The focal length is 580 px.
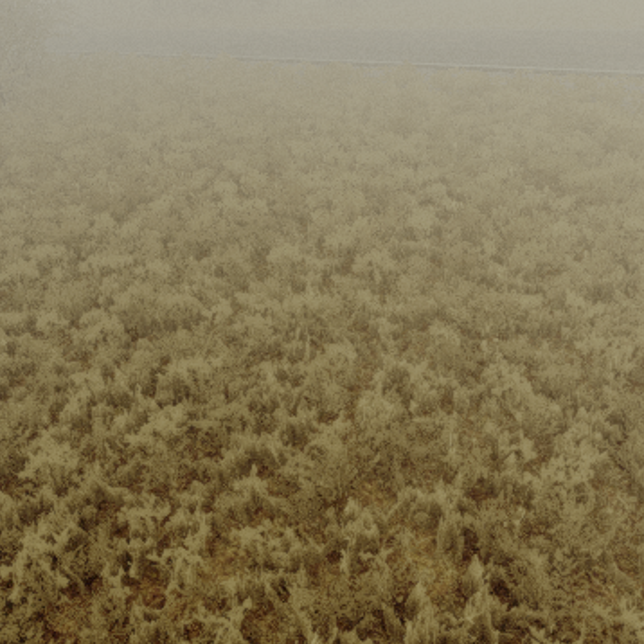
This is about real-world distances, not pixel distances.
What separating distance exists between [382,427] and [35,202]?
29.1 feet

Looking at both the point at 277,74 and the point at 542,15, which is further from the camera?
the point at 542,15

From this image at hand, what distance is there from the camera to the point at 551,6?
28876mm

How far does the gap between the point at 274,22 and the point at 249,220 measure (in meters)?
28.1

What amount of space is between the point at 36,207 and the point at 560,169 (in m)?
10.3

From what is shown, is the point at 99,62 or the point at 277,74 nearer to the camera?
the point at 277,74

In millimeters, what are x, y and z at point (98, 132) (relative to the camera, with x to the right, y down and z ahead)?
(-6580, -5559, 15687)

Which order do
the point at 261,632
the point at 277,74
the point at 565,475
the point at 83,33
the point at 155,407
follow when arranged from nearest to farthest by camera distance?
1. the point at 261,632
2. the point at 565,475
3. the point at 155,407
4. the point at 277,74
5. the point at 83,33

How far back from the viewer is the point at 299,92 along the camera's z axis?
55.6ft

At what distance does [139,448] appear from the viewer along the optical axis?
6.48 meters

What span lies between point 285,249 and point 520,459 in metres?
5.07

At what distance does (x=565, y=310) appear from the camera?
26.5 ft

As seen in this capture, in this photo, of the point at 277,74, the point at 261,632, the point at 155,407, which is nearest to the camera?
the point at 261,632

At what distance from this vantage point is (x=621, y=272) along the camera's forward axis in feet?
27.1

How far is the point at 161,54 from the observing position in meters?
25.9

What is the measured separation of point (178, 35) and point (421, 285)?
28.7 metres

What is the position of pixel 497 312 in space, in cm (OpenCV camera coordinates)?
(216, -18, 754)

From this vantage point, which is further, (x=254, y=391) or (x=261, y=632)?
(x=254, y=391)

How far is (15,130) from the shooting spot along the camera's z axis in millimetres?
15779

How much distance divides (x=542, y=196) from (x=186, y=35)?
1052 inches

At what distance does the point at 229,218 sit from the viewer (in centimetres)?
1031

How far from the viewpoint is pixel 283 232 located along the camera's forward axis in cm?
1046
